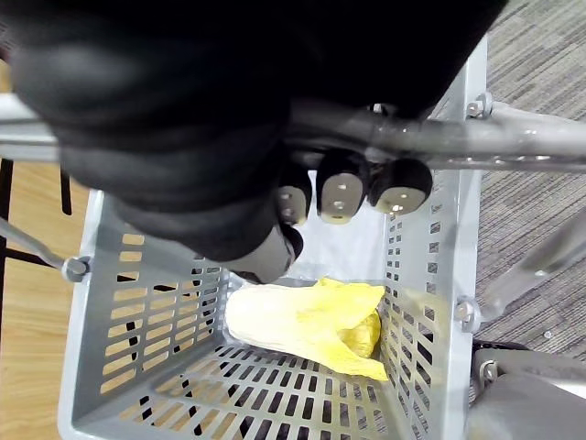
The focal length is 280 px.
how far away is the basket at (136, 302) from point (267, 246)
Roughly is fine.

Roughly 8 in in a straight line.

What distance separates point (527, 383) from point (381, 138)? Roughly is fine.

Looks like 5 in.

Next: point (267, 246) or the basket at (136, 302), which is closer to the camera?

Closer: point (267, 246)

Which is closer to the camera if you compare point (355, 266) and point (381, 138)?

Point (381, 138) is nearer the lens.

What is the distance between point (110, 378) and point (355, 266), measured point to point? Roughly is fine.

Roughly 10 in.

Next: depth of point (110, 378) minus depth of point (421, 148). Roughly is fine.

5 in farther.

Which one is less deep in the scene, point (527, 383) or point (292, 346)?

Point (527, 383) is the nearer one.

